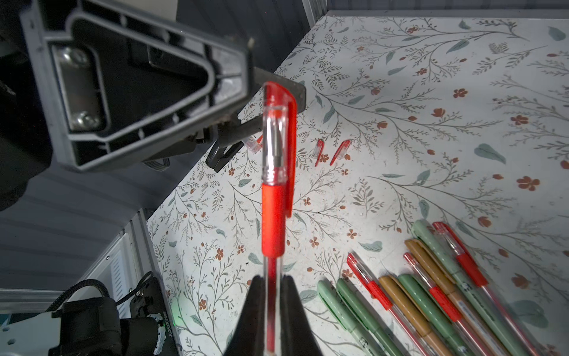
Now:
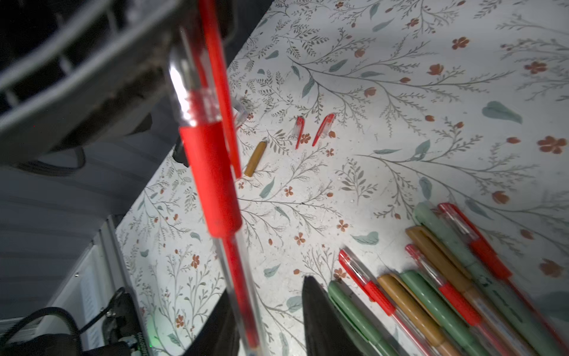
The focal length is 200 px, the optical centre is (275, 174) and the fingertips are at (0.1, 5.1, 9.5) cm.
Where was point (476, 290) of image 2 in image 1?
[459, 293]
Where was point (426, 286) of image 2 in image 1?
[419, 288]
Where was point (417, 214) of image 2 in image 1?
[415, 229]
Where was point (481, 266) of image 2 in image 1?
[464, 275]
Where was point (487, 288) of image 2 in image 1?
[467, 292]
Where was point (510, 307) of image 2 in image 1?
[485, 308]
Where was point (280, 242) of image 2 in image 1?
[297, 243]
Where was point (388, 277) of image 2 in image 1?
[388, 278]
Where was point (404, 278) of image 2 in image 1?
[401, 280]
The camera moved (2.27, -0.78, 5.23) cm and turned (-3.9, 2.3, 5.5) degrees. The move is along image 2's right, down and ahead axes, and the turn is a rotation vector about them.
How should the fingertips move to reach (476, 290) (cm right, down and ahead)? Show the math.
In image 1: (459, 293)
Lens distortion: small
With the camera's turn undone = (459, 293) rotated by (3.9, -2.3, -5.5) degrees = (448, 255)
Disparity in y = 255 - 290 = -35 px
Pixels from centre = 255 - 174 = 81 px
Depth = (focal length * move down - pixels from centre * move ahead) / disparity = (200 * (-0.78) - 81 * 5.23) / (-35) = (-156 - 423.63) / (-35) = -579.63 / (-35) = 16.6 cm
Right of the camera ~ 16.8 cm
Down from the camera ~ 9.0 cm
From the fingertips = (right, down, depth) - fingertips = (16.8, 9.0, 16.6) - (0.1, 5.1, 9.5) = (16.7, 3.9, 7.1) cm
If I closed now, would that point be between the fingertips? no
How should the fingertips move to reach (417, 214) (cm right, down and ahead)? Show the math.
In image 1: (415, 229)
Lens distortion: small, but non-square pixels can throw off triangulation
Estimated depth ~ 19.7 cm
Right of the camera ~ 14.1 cm
Down from the camera ~ 3.6 cm
From the fingertips = (right, down, depth) - fingertips = (14.1, 3.6, 19.7) - (0.1, 5.1, 9.5) = (14.0, -1.5, 10.2) cm
If I closed now, would that point be between the fingertips? no
